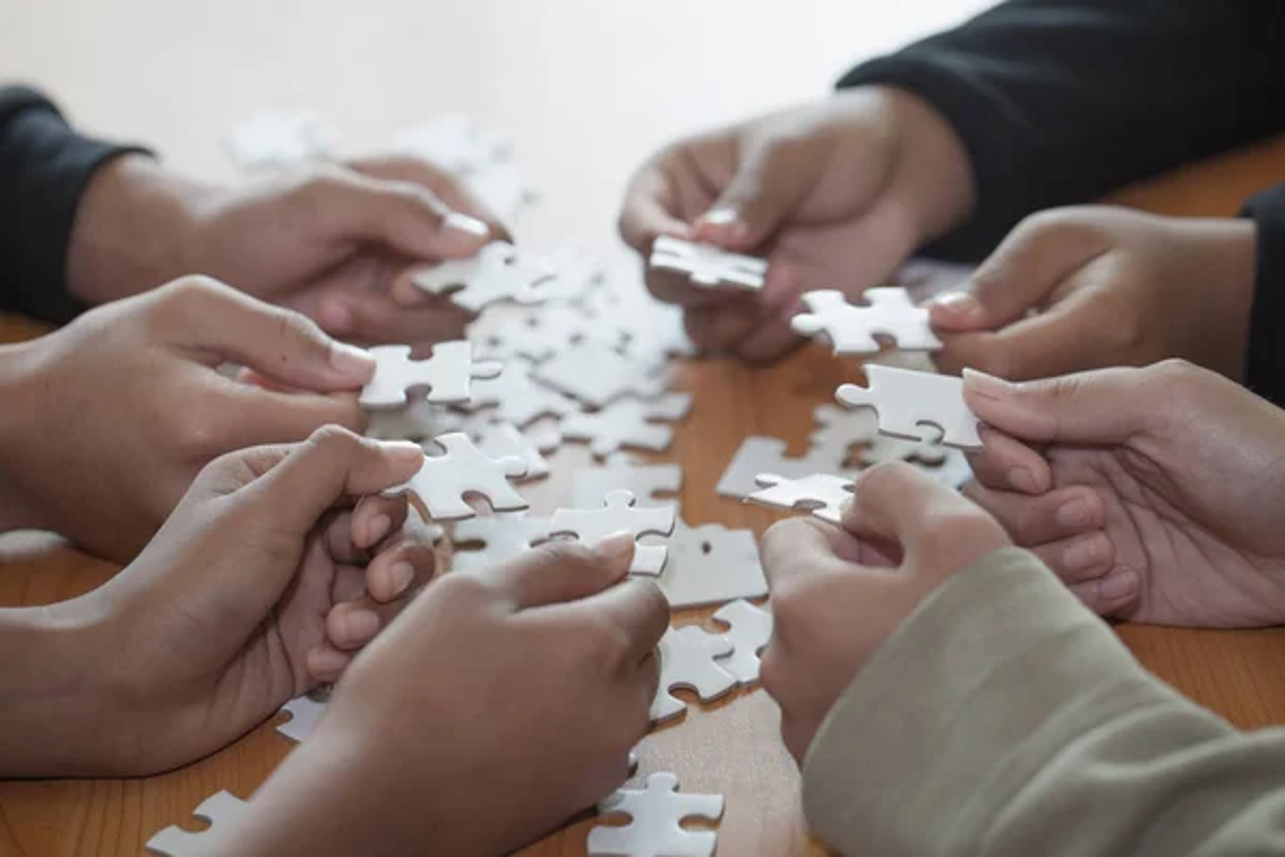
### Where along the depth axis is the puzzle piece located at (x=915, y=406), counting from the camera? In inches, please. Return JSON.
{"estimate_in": 23.5}

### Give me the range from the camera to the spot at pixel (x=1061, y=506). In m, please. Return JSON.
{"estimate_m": 0.589}

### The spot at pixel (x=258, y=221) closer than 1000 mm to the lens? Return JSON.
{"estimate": true}

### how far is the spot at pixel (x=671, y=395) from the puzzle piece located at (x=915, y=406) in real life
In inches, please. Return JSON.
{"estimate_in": 4.8}

